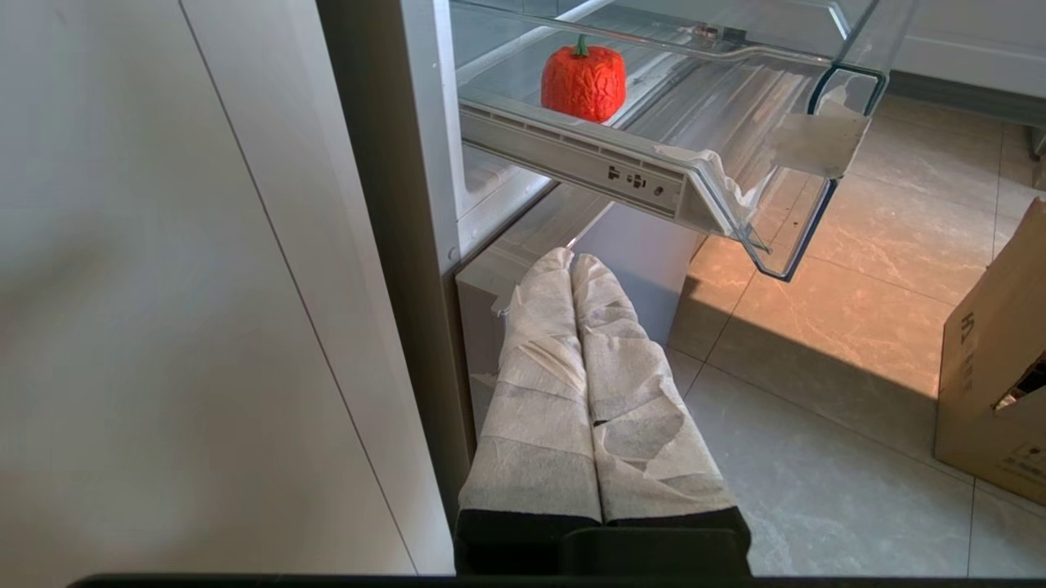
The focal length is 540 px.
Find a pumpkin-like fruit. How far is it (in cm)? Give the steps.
Pixel: (583, 76)
Edge pixels: (545, 65), (625, 89)
Size in pixels = sqrt((625 - 545)^2 + (89 - 65)^2) = 84 px
True size: about 7.3 cm
Distance = focal length * true size / size in pixels = 540 * 7.3 / 84 = 46.9 cm
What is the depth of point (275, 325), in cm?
33.8
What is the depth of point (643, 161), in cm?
35.8
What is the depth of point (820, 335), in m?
1.403
